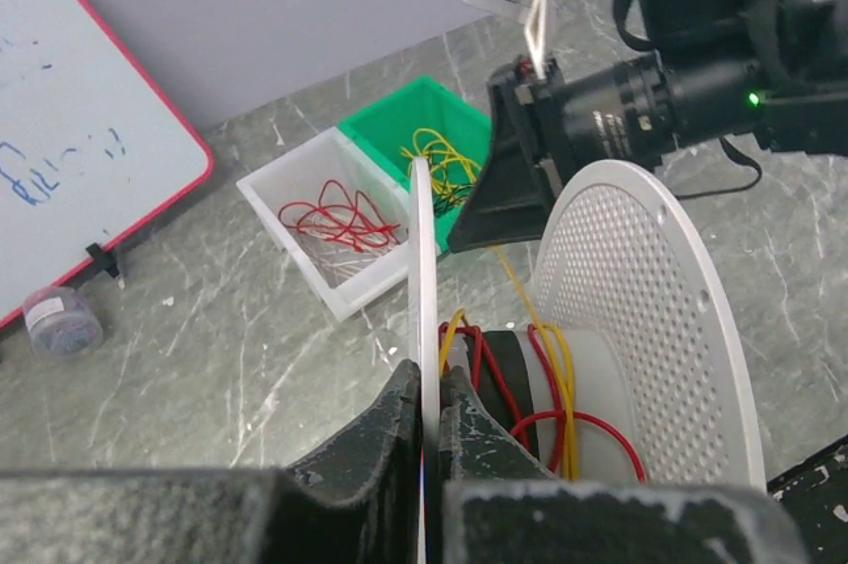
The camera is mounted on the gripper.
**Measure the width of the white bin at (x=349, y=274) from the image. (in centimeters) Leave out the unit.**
12.0

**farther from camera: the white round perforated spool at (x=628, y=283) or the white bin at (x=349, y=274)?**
white bin

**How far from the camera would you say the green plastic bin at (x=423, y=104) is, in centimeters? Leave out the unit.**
64.0

